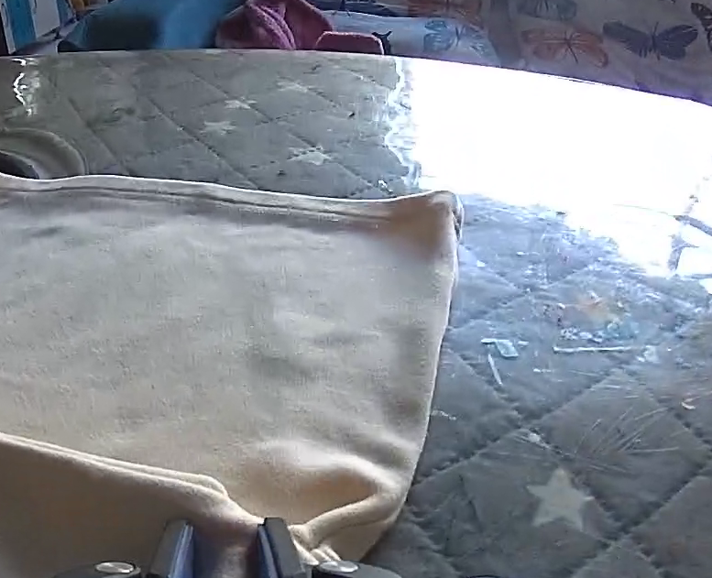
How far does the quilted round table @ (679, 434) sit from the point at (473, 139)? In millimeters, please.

My estimate is 242 millimeters.

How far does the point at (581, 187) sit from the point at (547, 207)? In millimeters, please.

My estimate is 40 millimeters.

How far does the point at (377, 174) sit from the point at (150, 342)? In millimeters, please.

My estimate is 175 millimeters.

